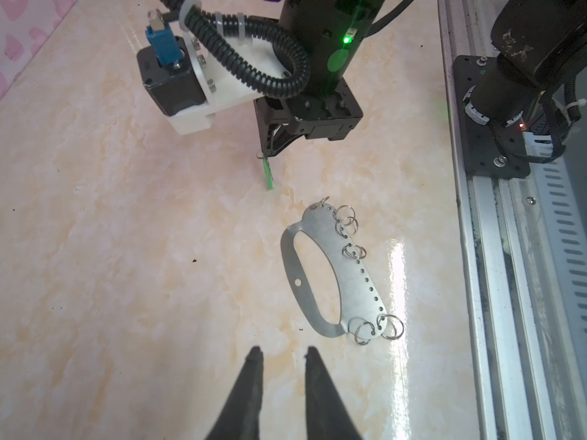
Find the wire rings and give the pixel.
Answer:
(352, 251)

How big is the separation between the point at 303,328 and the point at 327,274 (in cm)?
5.9

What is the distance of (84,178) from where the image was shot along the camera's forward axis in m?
0.325

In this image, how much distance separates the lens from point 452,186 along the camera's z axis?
0.321 meters

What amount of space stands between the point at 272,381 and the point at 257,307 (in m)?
0.066

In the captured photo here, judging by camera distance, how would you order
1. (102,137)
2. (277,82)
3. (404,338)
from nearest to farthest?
(277,82), (404,338), (102,137)

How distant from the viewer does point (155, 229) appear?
0.298 meters

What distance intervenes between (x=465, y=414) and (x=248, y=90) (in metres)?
0.317

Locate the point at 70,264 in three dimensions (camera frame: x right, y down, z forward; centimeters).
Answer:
(-26.8, 4.9, 28.1)

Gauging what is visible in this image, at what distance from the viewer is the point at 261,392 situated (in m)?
0.086

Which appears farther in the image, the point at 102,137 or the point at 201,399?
the point at 102,137

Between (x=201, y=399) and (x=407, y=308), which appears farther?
(x=407, y=308)

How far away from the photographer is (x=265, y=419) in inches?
8.99

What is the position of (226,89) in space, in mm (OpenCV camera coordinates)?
(-44, -80, 160)

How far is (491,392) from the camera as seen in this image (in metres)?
0.240

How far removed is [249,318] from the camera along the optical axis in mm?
260

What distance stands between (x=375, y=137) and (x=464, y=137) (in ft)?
0.374

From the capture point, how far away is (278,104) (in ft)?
0.614
